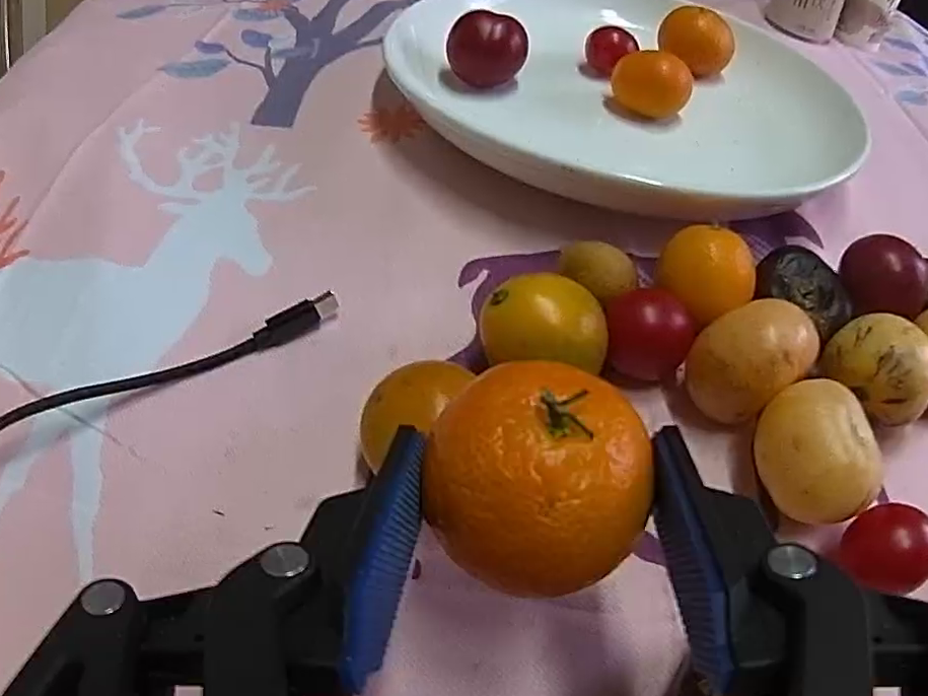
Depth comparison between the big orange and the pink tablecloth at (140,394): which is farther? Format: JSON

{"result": "pink tablecloth"}

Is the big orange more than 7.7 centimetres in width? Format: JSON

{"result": false}

